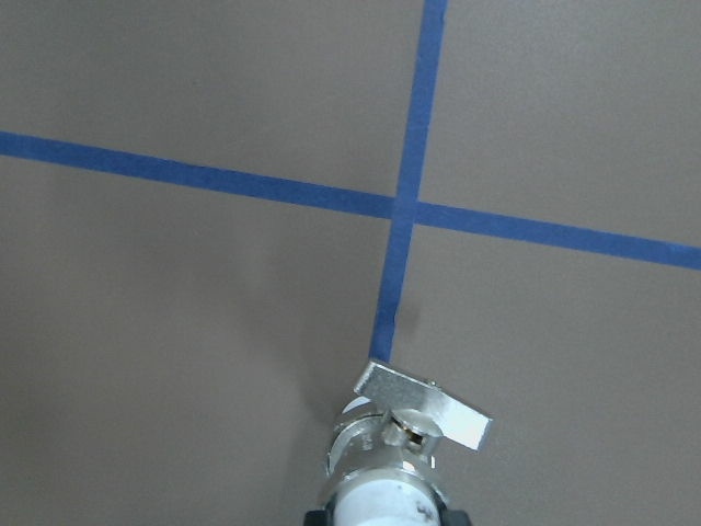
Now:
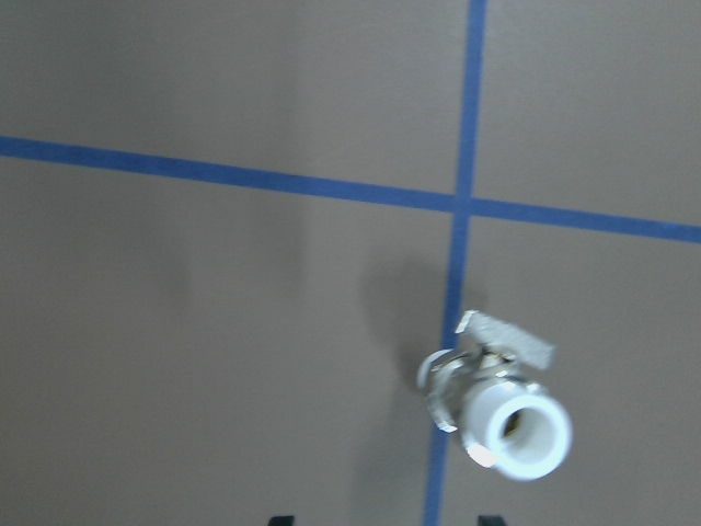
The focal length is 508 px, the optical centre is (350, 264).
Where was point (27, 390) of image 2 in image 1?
out of view
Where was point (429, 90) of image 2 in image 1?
[369, 63]
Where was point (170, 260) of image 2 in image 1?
[47, 260]
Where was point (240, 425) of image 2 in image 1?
[125, 456]
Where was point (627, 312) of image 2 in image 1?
[611, 357]
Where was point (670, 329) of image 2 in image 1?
[668, 381]
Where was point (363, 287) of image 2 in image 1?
[274, 306]
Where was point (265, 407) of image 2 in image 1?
[154, 437]
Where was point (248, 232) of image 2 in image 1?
[137, 232]
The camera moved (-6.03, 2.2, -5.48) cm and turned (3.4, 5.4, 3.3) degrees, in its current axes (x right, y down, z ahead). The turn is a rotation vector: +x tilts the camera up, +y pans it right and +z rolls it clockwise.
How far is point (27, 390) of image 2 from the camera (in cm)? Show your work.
In image 1: out of view, so can't triangulate
Depth by eye ≈ 26.1 cm
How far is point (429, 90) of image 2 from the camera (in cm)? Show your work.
In image 1: (369, 63)
Lens distortion: small
With the camera's turn undone = (369, 63) rotated by (-3.4, -5.4, -3.3) degrees = (311, 97)
Disparity in x = 311 - 429 = -118 px
Pixels from centre = 311 - 350 = -39 px
Depth = (focal length × move right - pixels from centre × move ahead) / disparity = (508 × (-6.03) - (-39) × (-5.48)) / (-118) = (-3063.24 - 213.72) / (-118) = -3276.96 / (-118) = 27.8 cm
